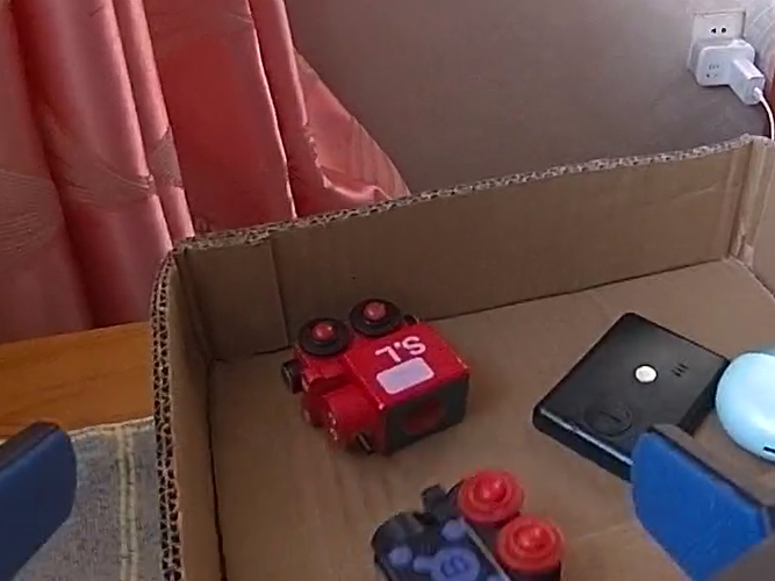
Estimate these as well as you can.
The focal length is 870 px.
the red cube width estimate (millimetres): 55
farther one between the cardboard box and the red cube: cardboard box
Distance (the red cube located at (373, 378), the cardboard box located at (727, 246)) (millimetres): 184
